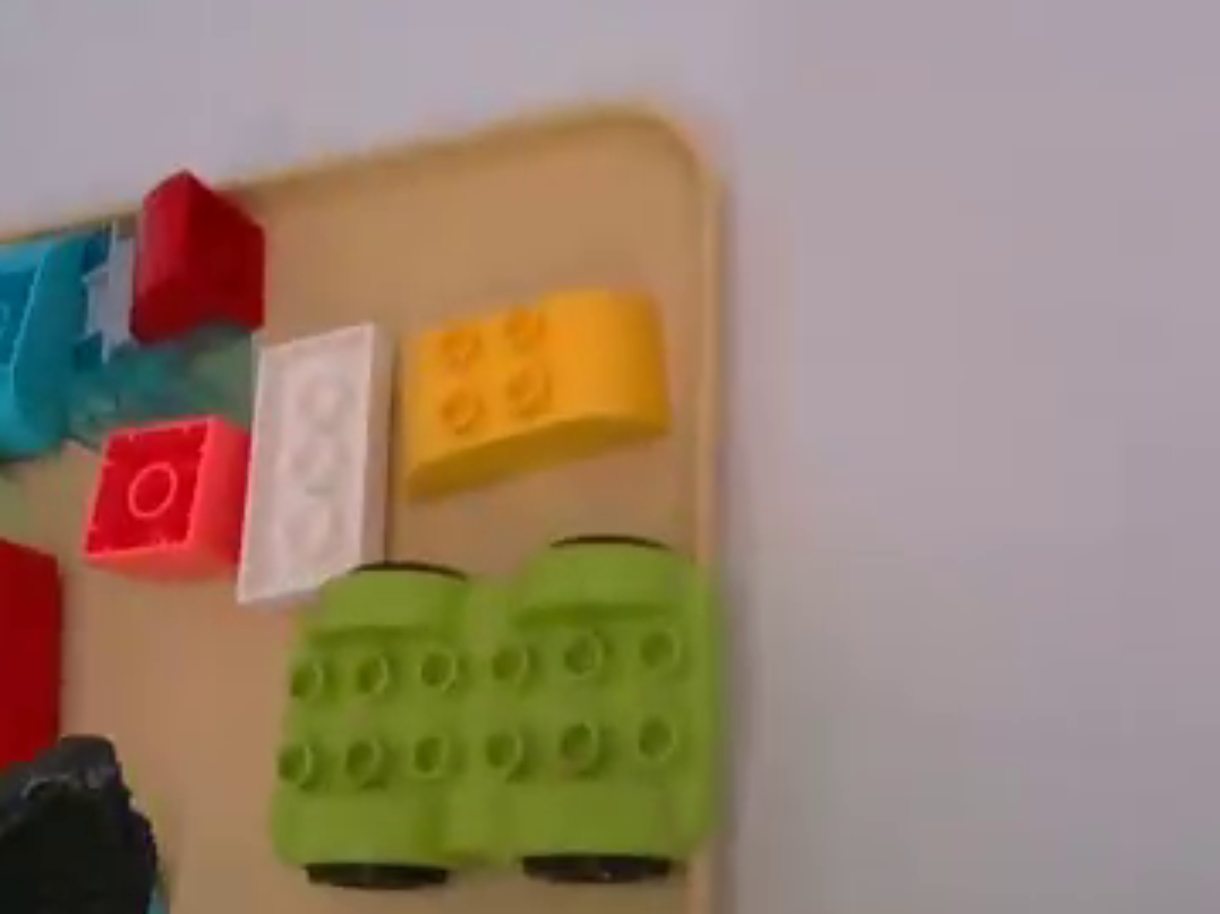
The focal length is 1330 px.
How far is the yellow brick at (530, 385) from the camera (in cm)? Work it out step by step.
Physical size ~ 6.0 cm
Edge pixels: (402, 420), (661, 351)
Size in pixels = sqrt((661 - 402)**2 + (420 - 351)**2) = 268 px
Distance from the camera = focal length * physical size / size in pixels = 1330 * 6.0 / 268 = 29.8 cm
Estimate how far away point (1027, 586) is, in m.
0.260
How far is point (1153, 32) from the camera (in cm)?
30.1
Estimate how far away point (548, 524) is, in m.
0.295
